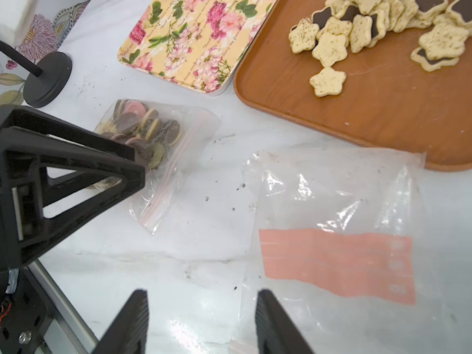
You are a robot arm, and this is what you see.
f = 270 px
1. Along the approach axis only, how far from the fingertips to the brown tray near column 450, row 112? Report lengths in centimeters.
14
2. What does the arm have to do, in the gripper's frame, to bring its fingertips to the yellow floral tray near column 193, row 34? Report lengths in centimeters.
left by 2, up by 6, forward by 35
3. How far laterally do the gripper fingers have to travel to be aligned with the brown tray near column 450, row 112? Report lengths in centimeters.
right by 19
4. Tool frame: the brown tray near column 450, row 112's up/down offset from the tool axis? Report lengths in centimeters.
up by 2
